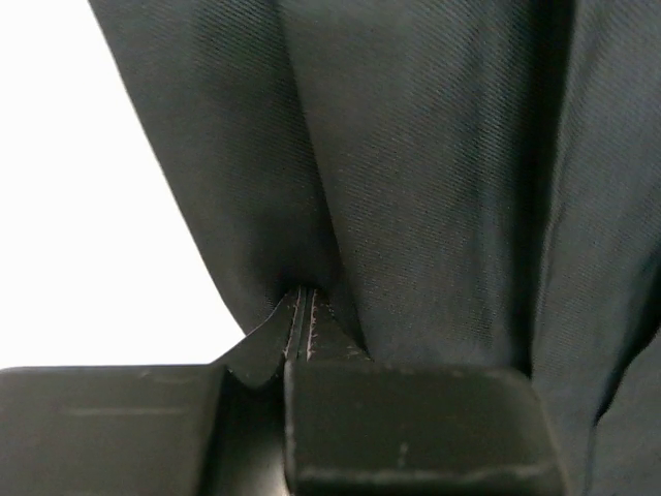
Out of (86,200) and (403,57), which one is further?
(86,200)

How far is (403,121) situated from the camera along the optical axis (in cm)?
10.2

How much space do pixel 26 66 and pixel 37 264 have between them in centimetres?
6.6

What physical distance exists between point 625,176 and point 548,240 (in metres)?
0.027

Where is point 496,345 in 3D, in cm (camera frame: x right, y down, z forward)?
(6.5, 3.5, 15.0)

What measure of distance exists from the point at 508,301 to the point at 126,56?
5.33 inches

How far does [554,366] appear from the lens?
0.155 m

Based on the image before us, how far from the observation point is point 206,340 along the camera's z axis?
0.516ft

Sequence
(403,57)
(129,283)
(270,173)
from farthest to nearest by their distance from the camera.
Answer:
(129,283)
(270,173)
(403,57)

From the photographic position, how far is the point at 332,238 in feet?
0.418

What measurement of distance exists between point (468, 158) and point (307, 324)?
2.48 inches

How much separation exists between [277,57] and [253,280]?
0.070 meters

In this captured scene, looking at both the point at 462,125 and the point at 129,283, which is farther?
the point at 129,283

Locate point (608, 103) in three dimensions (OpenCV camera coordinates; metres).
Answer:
(0.073, -0.038, 0.103)

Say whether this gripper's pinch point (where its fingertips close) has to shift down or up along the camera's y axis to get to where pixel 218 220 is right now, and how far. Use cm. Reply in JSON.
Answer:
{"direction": "up", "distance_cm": 2.6}

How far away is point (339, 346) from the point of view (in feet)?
0.293

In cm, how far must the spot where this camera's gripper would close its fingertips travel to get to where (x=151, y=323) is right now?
5.9

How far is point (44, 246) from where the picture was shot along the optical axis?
13.6cm

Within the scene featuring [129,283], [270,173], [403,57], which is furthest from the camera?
[129,283]

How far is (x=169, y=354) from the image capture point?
0.159m

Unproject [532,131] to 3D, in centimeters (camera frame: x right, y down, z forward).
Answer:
(5.6, -3.2, 10.8)

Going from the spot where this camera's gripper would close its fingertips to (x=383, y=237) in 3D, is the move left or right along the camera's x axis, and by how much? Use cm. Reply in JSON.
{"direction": "right", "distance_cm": 2.3}

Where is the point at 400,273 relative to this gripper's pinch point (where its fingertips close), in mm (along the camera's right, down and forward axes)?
(29, -10, -23)

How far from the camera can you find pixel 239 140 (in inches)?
4.31

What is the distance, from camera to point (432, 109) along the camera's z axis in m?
0.101

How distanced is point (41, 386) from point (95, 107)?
10.4cm

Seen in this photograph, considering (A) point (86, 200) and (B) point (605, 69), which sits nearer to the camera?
(B) point (605, 69)
